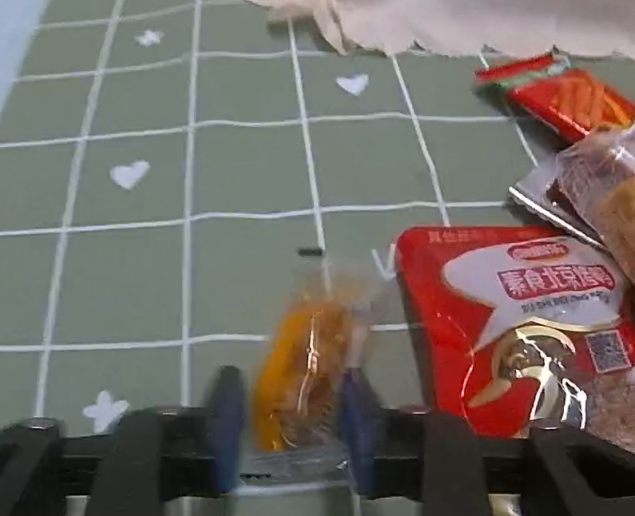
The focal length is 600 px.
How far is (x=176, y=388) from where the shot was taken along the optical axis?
18.2cm

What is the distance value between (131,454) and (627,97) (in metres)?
0.295

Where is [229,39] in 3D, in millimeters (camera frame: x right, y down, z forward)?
(-44, -111, 288)

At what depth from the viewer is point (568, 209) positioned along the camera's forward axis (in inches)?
8.69

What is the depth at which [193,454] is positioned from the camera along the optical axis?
9.5 centimetres

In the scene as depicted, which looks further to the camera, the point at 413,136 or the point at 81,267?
the point at 413,136

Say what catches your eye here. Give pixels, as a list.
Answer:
- small orange wrapped snack [305, 376]

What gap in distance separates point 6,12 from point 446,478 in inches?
14.12

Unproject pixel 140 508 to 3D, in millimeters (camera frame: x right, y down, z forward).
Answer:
(-23, 33, 70)

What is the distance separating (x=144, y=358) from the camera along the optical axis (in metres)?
0.188

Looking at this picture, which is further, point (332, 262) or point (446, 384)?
point (332, 262)

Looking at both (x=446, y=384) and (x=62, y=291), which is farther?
(x=62, y=291)

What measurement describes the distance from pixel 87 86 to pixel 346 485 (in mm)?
215

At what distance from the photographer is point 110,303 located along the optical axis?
0.652ft

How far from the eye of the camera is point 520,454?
93 millimetres

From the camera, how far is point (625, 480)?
0.255ft

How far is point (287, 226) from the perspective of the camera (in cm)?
22.0

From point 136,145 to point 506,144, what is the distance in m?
0.160
